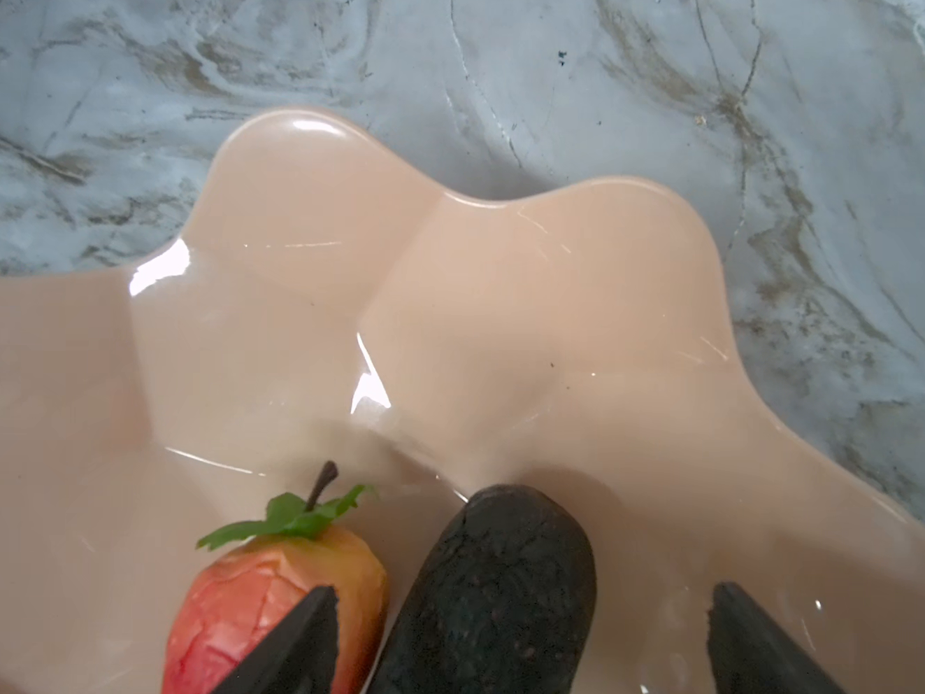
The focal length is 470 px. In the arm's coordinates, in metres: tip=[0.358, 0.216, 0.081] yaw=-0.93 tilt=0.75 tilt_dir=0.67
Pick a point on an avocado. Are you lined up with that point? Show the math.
Avocado: pixel (481, 622)
Where the gripper would land if it went straight down: (522, 591)
Offset right in the image ≈ -0.009 m
Offset up in the image ≈ -0.006 m
Image right, in the arm's axes = (cos(yaw), sin(yaw)) = (cos(-0.93), sin(-0.93)) = (0.598, -0.802)
Image up, in the arm's axes = (-sin(yaw), cos(yaw)) = (0.802, 0.598)
Move = offset right · image right + offset up · image up = -0.009 · (0.598, -0.802) + (-0.006) · (0.802, 0.598) = (-0.010, 0.004) m
Target = tip + move = (0.358, 0.216) + (-0.010, 0.004) = (0.348, 0.220) m
Distance to move = √((-0.010)² + 0.004²) = 0.011 m
Lined up (within 0.02 m)? 0.011 < 0.02, so yes
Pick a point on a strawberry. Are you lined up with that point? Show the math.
Strawberry: pixel (243, 602)
Where the gripper would land if it went straight down: (522, 591)
Offset right in the image ≈ -0.062 m
Offset up in the image ≈ -0.001 m
Image right, in the arm's axes = (cos(yaw), sin(yaw)) = (cos(-0.93), sin(-0.93)) = (0.598, -0.802)
Image up, in the arm's axes = (-sin(yaw), cos(yaw)) = (0.802, 0.598)
Move = offset right · image right + offset up · image up = -0.062 · (0.598, -0.802) + (-0.001) · (0.802, 0.598) = (-0.038, 0.049) m
Target = tip + move = (0.358, 0.216) + (-0.038, 0.049) = (0.320, 0.265) m
Distance to move = √((-0.038)² + 0.049²) = 0.062 m
Lined up (within 0.02 m)? 0.062 ≥ 0.02, so no
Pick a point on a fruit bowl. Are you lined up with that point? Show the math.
Fruit bowl: pixel (519, 273)
Where the gripper would land if it went straight down: (522, 591)
Offset right in the image ≈ -0.001 m
Offset up in the image ≈ 0.076 m
Image right, in the arm's axes = (cos(yaw), sin(yaw)) = (cos(-0.93), sin(-0.93)) = (0.598, -0.802)
Image up, in the arm's axes = (-sin(yaw), cos(yaw)) = (0.802, 0.598)
Move = offset right · image right + offset up · image up = -0.001 · (0.598, -0.802) + 0.076 · (0.802, 0.598) = (0.060, 0.046) m
Target = tip + move = (0.358, 0.216) + (0.060, 0.046) = (0.418, 0.262) m
Distance to move = √(0.060² + 0.046²) = 0.076 m
Lined up (within 0.02 m)? 0.076 ≥ 0.02, so no
